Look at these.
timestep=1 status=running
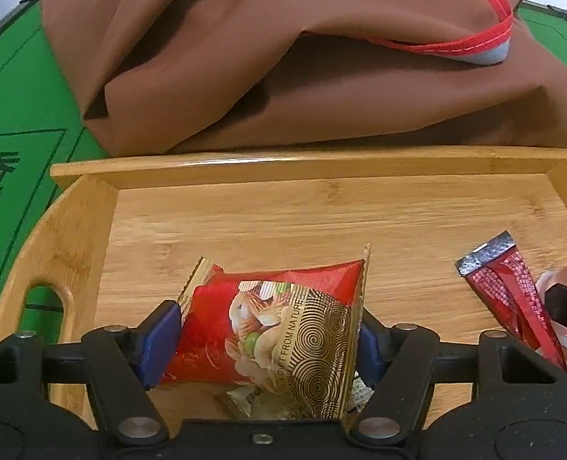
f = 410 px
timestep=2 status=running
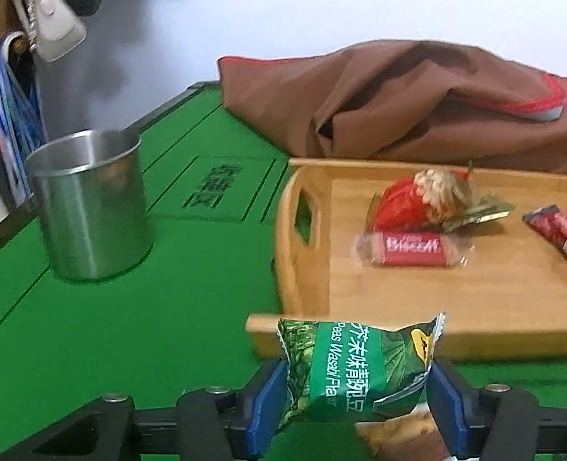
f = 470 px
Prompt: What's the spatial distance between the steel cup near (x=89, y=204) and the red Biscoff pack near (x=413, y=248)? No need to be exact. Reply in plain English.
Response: They're about 23 cm apart.

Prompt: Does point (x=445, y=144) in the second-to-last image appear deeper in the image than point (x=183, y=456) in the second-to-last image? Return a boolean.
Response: True

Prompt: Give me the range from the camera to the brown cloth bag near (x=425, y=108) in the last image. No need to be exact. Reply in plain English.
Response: Approximately 41 cm.

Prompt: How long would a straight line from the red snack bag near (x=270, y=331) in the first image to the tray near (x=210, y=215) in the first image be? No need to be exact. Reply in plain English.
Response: ~10 cm

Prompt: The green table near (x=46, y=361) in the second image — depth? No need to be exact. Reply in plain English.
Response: Close to 26 cm.

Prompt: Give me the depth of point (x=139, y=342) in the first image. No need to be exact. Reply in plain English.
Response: Point (x=139, y=342) in the first image sits about 10 cm away.

